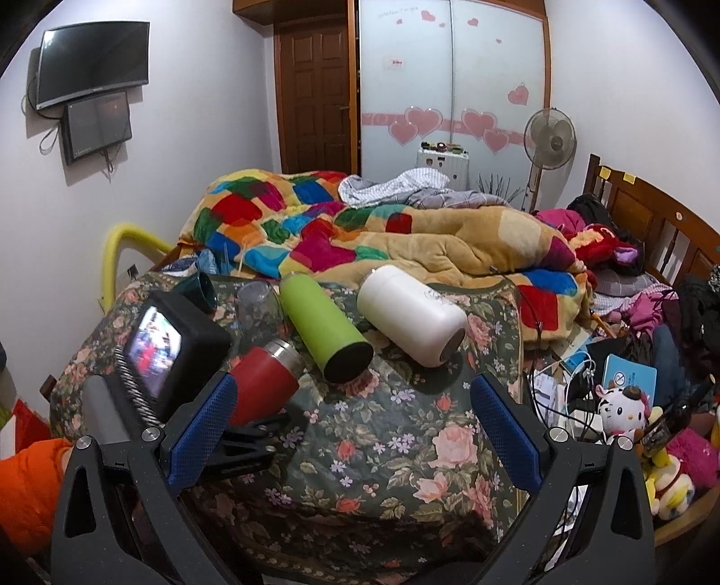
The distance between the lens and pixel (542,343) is 20.9 in.
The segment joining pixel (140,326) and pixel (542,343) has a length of 27.9 in.
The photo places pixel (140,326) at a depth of 6.3 in.
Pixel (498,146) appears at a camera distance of 67.3 in.
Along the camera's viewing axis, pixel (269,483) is 9.2 in out.
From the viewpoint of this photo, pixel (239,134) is 79.8 in away.
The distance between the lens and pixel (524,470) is 2.6 in.
